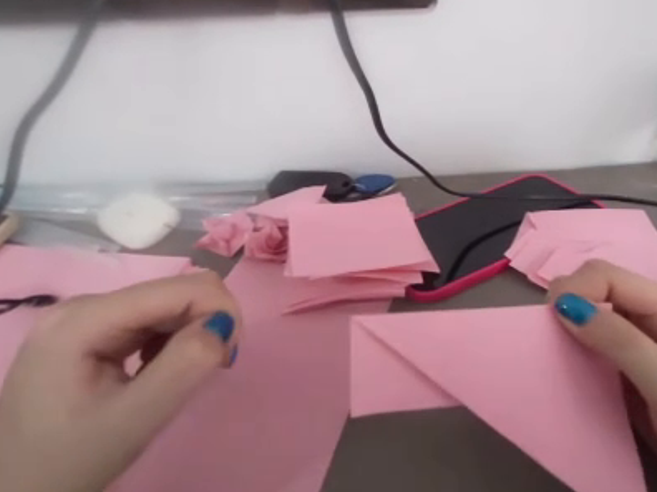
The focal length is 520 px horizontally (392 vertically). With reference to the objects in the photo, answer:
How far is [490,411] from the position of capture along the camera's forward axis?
210 mm

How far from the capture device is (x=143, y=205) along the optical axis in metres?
0.372

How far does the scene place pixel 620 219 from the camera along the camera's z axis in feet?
1.021

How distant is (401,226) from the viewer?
1.061 ft

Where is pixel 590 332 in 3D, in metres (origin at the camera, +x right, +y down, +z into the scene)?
(0.098, 0.042, 0.202)

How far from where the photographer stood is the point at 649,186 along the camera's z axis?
1.131 ft

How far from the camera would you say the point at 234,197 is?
40.5 cm

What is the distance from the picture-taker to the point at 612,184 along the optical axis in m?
0.352

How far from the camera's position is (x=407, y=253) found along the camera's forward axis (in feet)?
0.996

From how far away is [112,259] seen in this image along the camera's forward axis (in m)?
0.373
